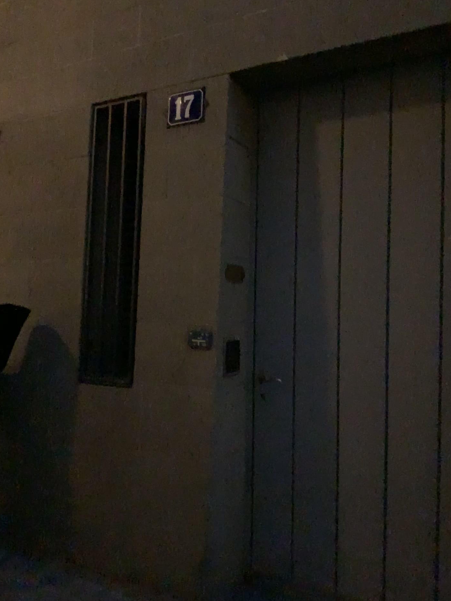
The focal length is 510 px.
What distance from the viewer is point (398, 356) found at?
2.14 m

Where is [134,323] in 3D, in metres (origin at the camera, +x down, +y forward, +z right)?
(0.11, 2.46, -0.43)

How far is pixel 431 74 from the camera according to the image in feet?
6.81

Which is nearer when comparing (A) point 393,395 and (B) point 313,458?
(A) point 393,395

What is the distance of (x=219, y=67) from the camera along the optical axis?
230 cm

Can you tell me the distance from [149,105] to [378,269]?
4.40ft

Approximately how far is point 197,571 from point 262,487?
46 cm

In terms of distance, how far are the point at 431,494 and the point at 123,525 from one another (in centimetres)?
138

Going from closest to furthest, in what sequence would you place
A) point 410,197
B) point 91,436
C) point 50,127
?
point 410,197 < point 91,436 < point 50,127

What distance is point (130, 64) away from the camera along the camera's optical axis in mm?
2557

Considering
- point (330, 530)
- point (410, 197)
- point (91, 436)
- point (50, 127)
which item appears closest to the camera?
point (410, 197)

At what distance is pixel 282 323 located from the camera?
7.84 ft

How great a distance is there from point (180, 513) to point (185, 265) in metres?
1.10

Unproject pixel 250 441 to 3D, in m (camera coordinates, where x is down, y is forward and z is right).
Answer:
(0.66, 2.43, 0.12)

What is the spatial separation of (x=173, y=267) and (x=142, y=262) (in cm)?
18

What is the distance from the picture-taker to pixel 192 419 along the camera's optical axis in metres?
2.27

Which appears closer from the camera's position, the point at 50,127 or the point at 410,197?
the point at 410,197

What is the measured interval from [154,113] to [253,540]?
6.85 ft

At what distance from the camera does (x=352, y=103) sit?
88.4 inches

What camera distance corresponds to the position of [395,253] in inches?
84.6

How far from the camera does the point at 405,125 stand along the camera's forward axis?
6.99 feet

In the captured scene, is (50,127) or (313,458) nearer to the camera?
(313,458)

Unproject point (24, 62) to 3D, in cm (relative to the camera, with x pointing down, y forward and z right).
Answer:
(-138, 296, -117)
